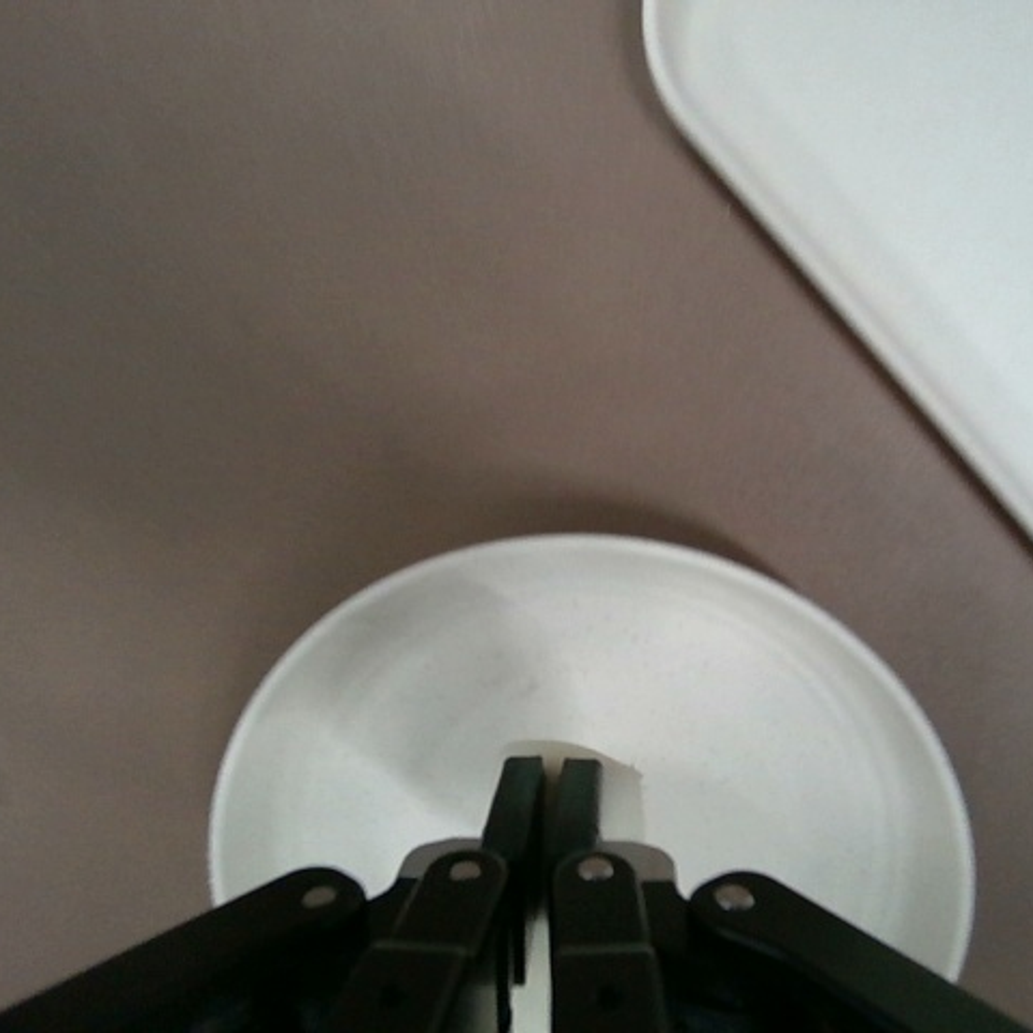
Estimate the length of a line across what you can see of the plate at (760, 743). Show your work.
Physical span ≈ 17.2 cm
Opposite edges: (251, 702), (951, 774)
Span in pixels = √((951 - 251)² + (774 - 702)²) = 704 px
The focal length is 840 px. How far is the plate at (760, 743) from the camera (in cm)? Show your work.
Distance from the camera = focal length × physical span / span in pixels = 840 × 17.2 / 704 = 20.5 cm
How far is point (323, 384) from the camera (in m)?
0.211
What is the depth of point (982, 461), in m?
0.203
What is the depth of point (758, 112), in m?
0.187
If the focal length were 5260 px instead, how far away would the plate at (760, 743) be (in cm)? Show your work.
Distance from the camera = focal length × physical span / span in pixels = 5260 × 17.2 / 704 = 128.5 cm
